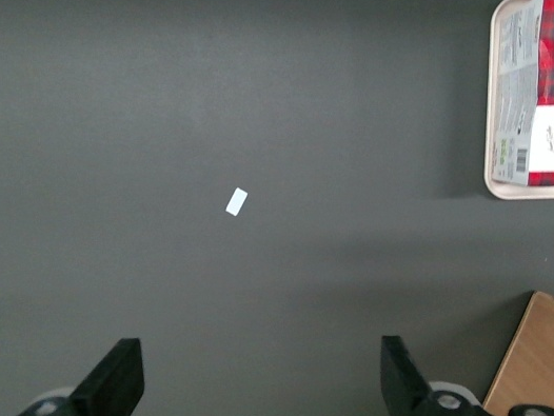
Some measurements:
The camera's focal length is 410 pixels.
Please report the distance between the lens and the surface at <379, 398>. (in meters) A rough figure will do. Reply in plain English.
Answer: Relative to the camera, the surface at <379, 398> sits at a depth of 0.62 m.
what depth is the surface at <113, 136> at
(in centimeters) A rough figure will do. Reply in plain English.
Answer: The surface at <113, 136> sits 58 cm from the camera.
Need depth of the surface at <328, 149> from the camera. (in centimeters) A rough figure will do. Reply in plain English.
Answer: Relative to the camera, the surface at <328, 149> sits at a depth of 57 cm.
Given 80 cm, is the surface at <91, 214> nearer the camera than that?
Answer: yes
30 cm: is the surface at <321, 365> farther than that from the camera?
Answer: yes
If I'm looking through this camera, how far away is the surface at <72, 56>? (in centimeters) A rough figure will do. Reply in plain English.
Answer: From where the picture was taken, the surface at <72, 56> is about 57 cm away.
